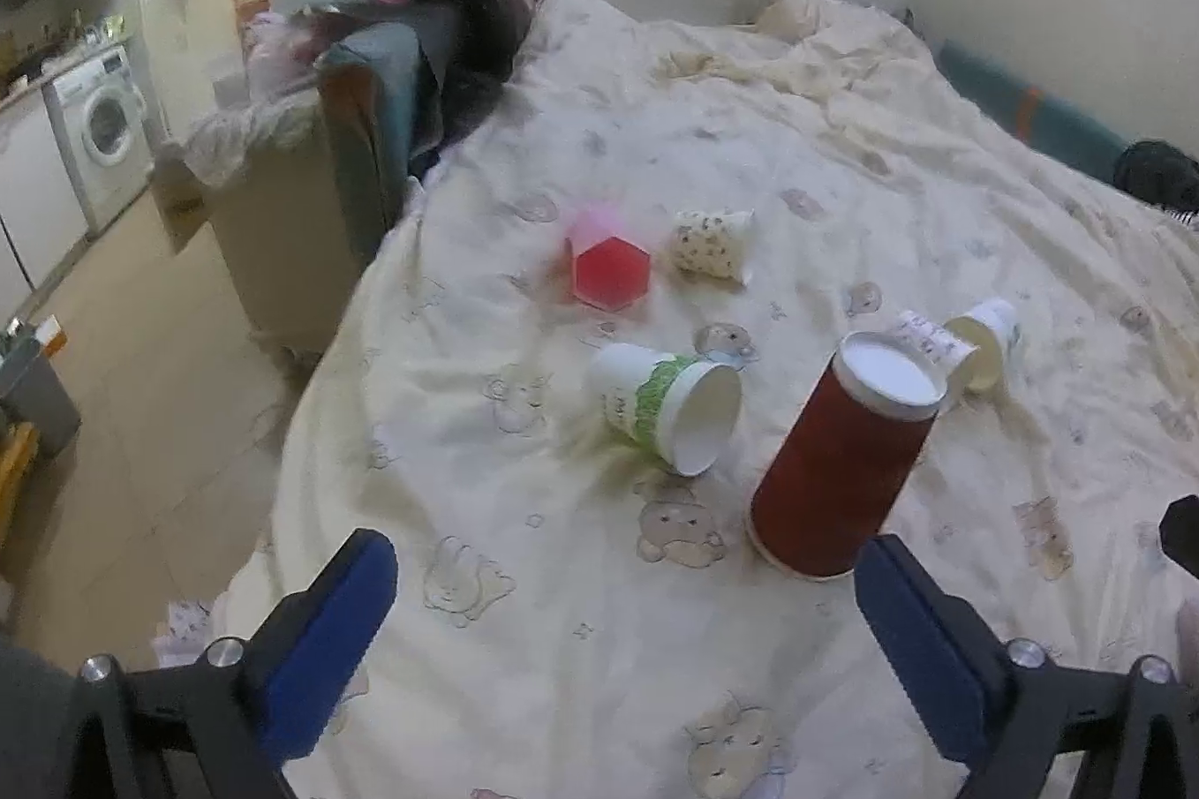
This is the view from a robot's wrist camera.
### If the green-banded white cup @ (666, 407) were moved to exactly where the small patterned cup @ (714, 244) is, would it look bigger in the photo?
no

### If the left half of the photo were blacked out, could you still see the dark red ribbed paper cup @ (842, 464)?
yes

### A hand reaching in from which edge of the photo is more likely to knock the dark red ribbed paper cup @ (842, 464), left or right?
right

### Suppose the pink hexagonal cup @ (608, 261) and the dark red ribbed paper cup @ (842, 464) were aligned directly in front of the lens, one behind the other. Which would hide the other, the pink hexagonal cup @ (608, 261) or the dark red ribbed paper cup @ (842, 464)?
the dark red ribbed paper cup

